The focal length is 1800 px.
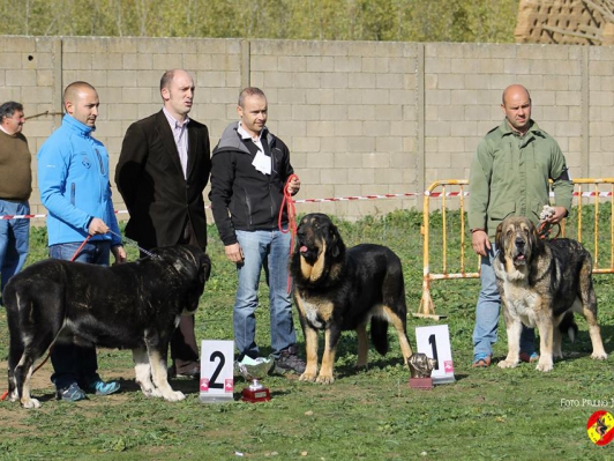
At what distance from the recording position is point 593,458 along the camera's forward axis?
9338 mm

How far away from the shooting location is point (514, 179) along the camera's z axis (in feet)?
45.7

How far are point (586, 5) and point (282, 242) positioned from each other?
71.3 ft

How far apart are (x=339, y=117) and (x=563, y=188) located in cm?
1583

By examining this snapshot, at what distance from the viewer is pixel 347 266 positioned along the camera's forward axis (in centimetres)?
1326

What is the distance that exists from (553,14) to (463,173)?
203 inches

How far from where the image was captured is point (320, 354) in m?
14.9

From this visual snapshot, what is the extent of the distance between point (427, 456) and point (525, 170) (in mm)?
4779

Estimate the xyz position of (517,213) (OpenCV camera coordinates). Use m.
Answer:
(1.63, -0.13, 13.90)

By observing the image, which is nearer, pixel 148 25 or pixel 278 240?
pixel 278 240

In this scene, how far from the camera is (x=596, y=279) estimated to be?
2180cm

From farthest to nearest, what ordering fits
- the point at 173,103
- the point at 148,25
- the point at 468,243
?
the point at 148,25 > the point at 468,243 > the point at 173,103

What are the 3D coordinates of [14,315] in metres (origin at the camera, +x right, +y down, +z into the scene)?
(-1.85, 0.54, 11.41)

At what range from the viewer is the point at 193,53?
2919 centimetres

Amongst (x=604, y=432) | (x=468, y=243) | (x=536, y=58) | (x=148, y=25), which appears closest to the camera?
(x=604, y=432)

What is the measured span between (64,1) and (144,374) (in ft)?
141

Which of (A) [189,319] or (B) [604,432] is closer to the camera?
(B) [604,432]

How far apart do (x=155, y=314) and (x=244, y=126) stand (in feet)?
6.95

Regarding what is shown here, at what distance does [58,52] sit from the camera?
28.4 meters

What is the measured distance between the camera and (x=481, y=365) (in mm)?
14061

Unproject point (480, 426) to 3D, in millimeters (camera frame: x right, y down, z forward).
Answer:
(1023, 1156, 10597)

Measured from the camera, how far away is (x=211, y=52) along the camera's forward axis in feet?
96.1

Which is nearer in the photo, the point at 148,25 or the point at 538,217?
the point at 538,217
